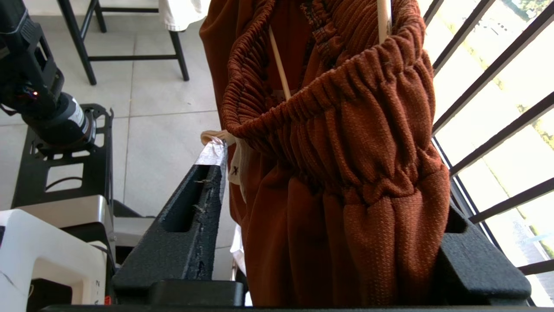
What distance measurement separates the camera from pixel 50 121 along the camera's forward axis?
0.490m

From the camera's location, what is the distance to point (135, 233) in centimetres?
74.6

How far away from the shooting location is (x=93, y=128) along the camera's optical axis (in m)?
0.606

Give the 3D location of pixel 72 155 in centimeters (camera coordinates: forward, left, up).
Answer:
(58.4, 43.4, 0.3)

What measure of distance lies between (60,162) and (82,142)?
0.060 meters

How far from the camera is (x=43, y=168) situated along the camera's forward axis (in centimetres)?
55.1

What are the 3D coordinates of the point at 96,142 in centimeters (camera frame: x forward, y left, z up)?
(62.6, 40.9, 3.3)

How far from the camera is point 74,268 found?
39.3cm

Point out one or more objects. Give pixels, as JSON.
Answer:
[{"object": "rust-brown shorts", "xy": [346, 173]}, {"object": "window bars", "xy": [501, 141]}, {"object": "hanger", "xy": [279, 64]}]

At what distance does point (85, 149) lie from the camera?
1.928ft

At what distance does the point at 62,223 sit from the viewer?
50.4 cm

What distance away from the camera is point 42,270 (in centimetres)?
34.7
